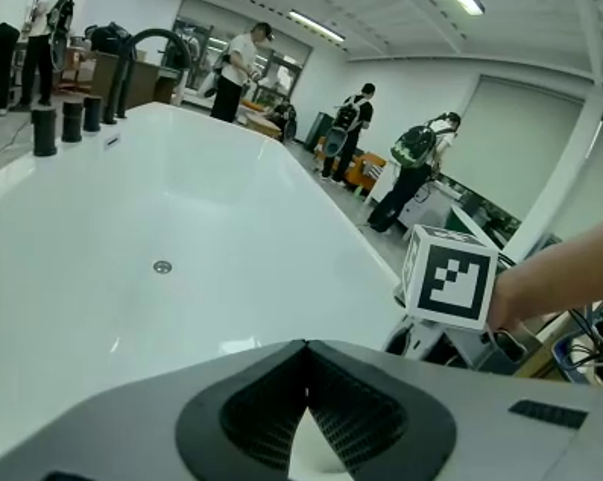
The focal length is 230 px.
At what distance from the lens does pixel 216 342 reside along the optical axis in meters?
0.641

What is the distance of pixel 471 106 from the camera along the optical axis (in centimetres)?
254.2

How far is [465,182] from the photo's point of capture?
2617 mm

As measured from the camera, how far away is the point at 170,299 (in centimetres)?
68.6

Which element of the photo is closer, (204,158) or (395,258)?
(204,158)

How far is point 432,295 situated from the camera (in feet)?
0.540

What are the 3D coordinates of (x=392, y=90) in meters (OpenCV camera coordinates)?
(1.738, -2.859, 3.721)

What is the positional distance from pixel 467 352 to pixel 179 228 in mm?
1079

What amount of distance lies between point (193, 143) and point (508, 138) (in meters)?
3.380

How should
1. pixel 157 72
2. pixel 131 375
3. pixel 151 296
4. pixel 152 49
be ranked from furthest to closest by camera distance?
pixel 152 49 > pixel 157 72 > pixel 151 296 > pixel 131 375

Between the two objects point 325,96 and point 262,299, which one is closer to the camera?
point 262,299

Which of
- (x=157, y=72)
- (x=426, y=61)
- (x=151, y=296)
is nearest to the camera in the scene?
(x=151, y=296)

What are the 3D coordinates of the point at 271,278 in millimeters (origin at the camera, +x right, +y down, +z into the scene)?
(-108, 136, 811)

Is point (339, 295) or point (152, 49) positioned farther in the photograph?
point (152, 49)

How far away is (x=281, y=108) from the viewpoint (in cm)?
472.2

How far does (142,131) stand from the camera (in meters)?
0.704

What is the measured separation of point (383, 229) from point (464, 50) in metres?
2.953

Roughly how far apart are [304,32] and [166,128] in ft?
17.896

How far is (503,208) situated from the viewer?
2.167m

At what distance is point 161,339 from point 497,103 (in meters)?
4.017

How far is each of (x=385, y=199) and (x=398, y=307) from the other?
219.1 centimetres

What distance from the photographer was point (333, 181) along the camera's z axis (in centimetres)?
367.0

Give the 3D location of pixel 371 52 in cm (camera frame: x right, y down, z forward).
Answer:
(154.0, -414.2, 406.5)
